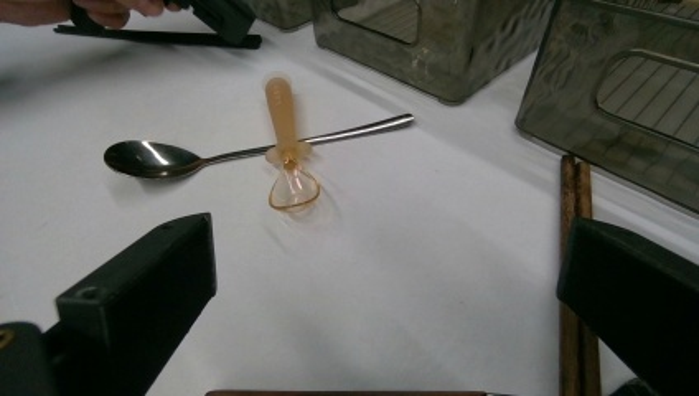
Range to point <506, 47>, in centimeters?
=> 24.0 cm
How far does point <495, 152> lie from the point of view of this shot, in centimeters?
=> 20.6 cm
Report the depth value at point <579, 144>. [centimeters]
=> 18.8 cm
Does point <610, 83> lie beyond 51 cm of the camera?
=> No
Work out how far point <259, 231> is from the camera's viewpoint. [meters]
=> 0.184 m
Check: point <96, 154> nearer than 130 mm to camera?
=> No
